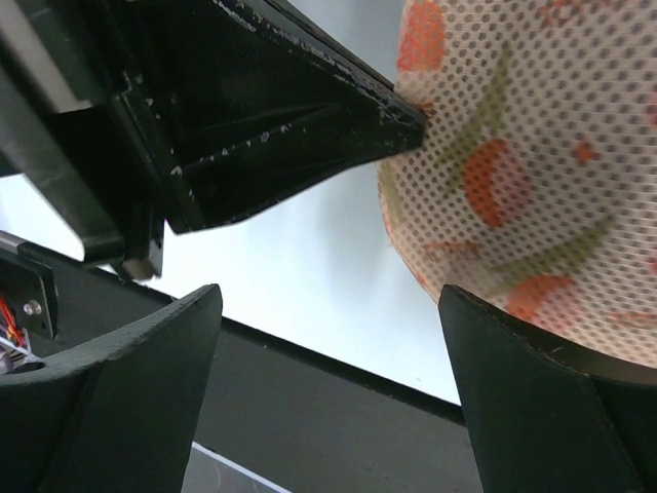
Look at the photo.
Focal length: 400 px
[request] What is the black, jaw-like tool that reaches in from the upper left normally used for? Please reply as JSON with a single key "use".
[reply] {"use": "gripping and picking up objects"}
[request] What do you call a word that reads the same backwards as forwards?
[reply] A palindrome
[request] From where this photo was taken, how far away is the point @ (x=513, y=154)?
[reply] about 12.9 cm
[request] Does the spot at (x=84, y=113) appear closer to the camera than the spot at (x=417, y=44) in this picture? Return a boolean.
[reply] true
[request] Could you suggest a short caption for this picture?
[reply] Robot gripper meets floral fabric
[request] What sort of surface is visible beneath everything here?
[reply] It is a plain, smooth white surface with a dark grey border along its edge.
